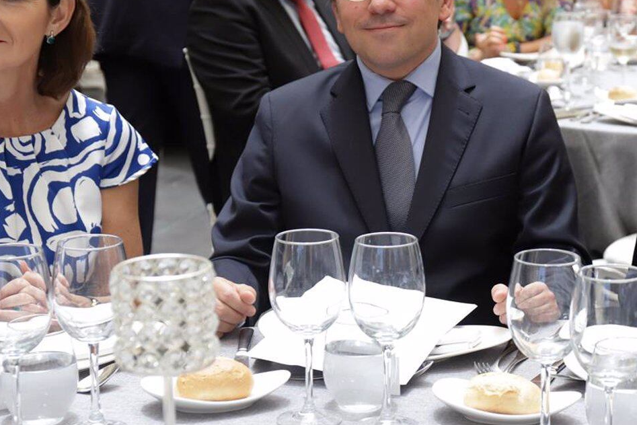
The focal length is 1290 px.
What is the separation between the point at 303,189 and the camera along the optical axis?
215cm

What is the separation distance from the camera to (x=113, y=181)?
7.40ft

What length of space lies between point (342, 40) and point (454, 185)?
189 centimetres

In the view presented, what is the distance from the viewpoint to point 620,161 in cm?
330

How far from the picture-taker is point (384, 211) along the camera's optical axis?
2112 millimetres

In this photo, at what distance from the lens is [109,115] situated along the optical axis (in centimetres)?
229

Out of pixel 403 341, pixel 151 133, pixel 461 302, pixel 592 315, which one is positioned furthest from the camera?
pixel 151 133

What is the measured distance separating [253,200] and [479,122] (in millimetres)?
404

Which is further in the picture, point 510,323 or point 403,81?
point 403,81

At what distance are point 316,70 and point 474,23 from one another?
3.60 ft

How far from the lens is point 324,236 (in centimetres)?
149

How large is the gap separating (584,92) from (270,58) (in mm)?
916

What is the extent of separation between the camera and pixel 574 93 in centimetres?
367

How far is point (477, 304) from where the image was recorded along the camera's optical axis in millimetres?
2176

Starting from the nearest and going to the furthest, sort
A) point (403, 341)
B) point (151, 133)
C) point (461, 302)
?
point (403, 341)
point (461, 302)
point (151, 133)

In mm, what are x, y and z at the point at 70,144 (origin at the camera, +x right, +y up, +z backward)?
(-417, 116, -2230)

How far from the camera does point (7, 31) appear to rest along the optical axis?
2182 mm

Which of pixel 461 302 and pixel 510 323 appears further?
pixel 461 302

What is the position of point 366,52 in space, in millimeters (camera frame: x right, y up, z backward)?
(83, 275, -2202)

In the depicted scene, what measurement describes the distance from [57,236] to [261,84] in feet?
5.50

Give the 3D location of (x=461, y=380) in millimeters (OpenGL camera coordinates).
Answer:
(170, -199, -1529)

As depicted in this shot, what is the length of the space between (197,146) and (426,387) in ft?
9.98

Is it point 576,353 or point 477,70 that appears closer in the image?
point 576,353
